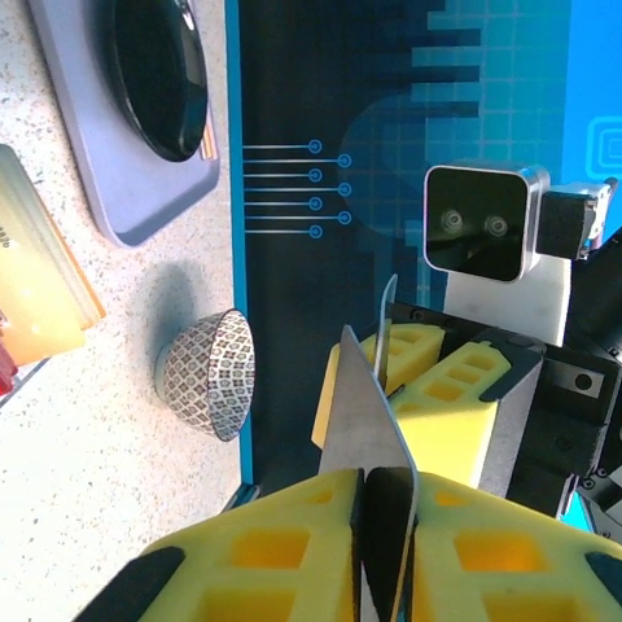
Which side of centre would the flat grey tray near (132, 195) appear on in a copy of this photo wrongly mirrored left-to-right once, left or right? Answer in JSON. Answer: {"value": "right"}
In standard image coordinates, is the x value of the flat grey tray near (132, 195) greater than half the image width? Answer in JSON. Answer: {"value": "no"}
